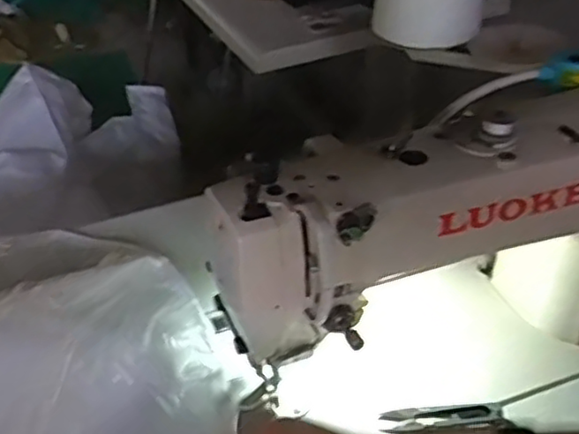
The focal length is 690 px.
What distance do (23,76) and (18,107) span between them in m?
0.178

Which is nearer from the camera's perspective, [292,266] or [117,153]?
[292,266]

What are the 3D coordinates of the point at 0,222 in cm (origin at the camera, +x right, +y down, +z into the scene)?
(-64.8, 1.3, 148.5)

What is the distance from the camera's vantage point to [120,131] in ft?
6.487

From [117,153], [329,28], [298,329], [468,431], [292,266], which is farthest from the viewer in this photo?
[117,153]

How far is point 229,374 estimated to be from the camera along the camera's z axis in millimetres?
619

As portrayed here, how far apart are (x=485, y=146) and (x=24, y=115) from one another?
4.806 ft

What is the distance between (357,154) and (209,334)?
0.247 meters

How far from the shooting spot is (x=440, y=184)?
1.636 feet

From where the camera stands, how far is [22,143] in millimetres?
1676

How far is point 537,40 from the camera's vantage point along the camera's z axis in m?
1.031

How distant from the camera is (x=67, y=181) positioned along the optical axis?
5.146ft

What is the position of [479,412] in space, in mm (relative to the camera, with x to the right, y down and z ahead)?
(162, 169, 595)

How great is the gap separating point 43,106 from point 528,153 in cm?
151.2

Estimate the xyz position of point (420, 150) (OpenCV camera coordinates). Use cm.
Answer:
(9.5, -4.8, 52.3)

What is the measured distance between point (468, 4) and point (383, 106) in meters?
0.276

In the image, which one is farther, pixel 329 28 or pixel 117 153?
pixel 117 153

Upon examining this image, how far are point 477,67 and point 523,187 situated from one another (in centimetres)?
56.5

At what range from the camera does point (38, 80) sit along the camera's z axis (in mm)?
1866

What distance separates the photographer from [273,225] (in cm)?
45.2

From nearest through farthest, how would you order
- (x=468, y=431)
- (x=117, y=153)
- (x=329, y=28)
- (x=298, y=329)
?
1. (x=298, y=329)
2. (x=468, y=431)
3. (x=329, y=28)
4. (x=117, y=153)

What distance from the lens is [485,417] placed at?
1.950ft

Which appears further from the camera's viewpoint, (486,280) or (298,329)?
(486,280)
